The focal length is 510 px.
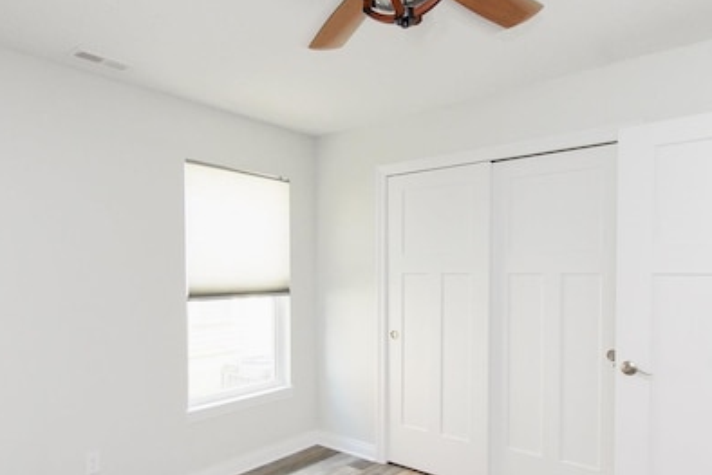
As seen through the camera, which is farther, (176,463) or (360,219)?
(360,219)

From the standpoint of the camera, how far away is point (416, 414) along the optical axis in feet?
11.4

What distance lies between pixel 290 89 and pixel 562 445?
2.60 m

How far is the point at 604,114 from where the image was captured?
2.80m

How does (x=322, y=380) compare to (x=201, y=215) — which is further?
(x=322, y=380)

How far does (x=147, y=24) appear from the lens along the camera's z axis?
7.59 feet

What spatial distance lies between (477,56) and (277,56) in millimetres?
1006

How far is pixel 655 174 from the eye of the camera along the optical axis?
7.74ft

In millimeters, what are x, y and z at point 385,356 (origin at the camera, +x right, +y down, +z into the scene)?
(214, 879, 3650)

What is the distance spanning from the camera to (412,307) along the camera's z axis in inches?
140

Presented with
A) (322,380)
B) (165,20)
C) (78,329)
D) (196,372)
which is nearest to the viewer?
(165,20)

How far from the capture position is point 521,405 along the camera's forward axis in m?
3.03

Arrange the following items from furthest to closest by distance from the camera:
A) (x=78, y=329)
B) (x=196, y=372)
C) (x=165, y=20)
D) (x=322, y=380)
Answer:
(x=322, y=380)
(x=196, y=372)
(x=78, y=329)
(x=165, y=20)

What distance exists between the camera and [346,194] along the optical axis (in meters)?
3.97

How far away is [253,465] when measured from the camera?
3.47 meters

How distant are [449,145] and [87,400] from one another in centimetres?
266

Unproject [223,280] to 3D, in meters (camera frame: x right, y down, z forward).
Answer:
(-0.91, 0.31, 3.47)

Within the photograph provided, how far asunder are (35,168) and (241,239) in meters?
1.34

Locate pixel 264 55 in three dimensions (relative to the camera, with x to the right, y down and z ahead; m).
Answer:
(-0.46, -0.90, 2.63)

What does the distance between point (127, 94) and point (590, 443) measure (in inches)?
129

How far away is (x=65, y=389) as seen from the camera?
262 cm

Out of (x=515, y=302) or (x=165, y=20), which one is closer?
(x=165, y=20)

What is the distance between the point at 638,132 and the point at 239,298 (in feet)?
8.52
